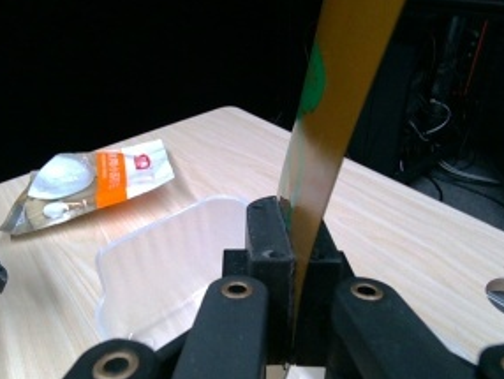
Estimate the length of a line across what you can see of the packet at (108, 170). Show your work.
Real span ~ 20.2 cm
Opposite edges: (12, 205), (164, 151)
Apparent span = sqrt((164 - 12)**2 + (205 - 151)**2) = 161 px
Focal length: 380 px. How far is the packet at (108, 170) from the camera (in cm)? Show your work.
Depth = focal length * real span / apparent span = 380 * 20.2 / 161 = 47.7 cm
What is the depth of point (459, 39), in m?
1.536
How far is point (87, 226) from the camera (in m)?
0.456
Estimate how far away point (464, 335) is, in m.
0.313
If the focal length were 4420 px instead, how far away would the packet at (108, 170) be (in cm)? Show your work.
Depth = focal length * real span / apparent span = 4420 * 20.2 / 161 = 554.6 cm
